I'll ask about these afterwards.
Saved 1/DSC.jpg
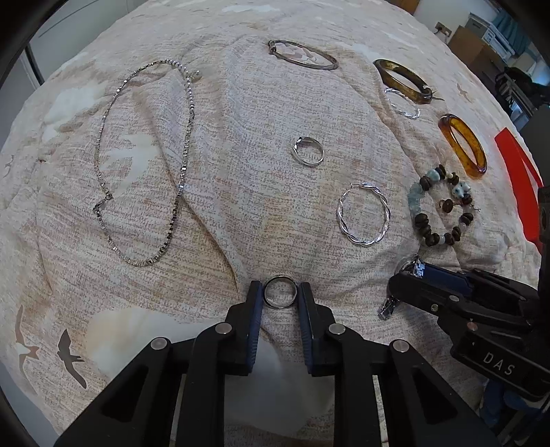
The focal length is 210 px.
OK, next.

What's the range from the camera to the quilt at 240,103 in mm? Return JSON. {"result_mm": 115}
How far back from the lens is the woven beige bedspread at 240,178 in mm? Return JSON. {"result_mm": 104}
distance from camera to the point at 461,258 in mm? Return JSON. {"result_mm": 125}
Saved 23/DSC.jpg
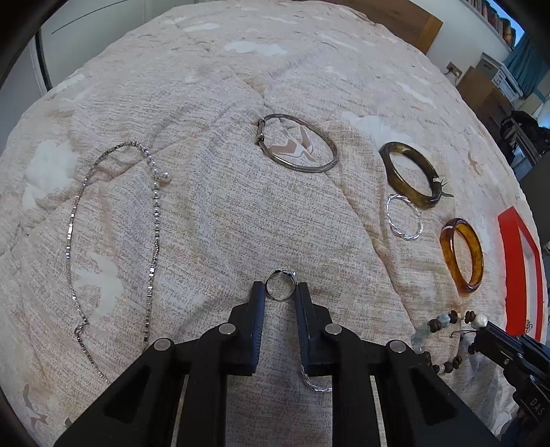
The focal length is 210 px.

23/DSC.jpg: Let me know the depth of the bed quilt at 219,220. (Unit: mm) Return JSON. {"result_mm": 117}
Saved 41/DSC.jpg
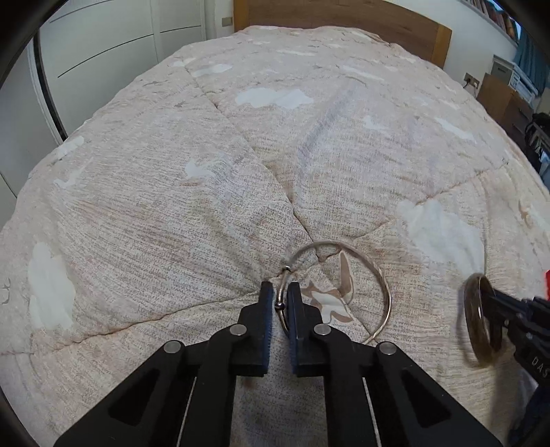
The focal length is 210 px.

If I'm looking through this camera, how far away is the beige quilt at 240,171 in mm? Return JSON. {"result_mm": 153}
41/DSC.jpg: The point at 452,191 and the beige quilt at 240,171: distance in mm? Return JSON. {"result_mm": 203}
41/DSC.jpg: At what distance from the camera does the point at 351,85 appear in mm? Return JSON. {"result_mm": 300}
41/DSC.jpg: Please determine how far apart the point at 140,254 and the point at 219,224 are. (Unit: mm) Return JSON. {"result_mm": 54}
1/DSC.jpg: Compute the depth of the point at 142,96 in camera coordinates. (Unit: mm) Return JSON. {"result_mm": 107}
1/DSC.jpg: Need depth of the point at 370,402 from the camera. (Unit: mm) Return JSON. {"result_mm": 42}
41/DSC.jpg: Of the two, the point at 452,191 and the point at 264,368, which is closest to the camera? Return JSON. {"result": "point at 264,368"}
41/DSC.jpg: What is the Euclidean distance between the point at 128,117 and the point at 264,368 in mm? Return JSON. {"result_mm": 359}
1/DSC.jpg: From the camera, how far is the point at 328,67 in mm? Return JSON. {"result_mm": 139}
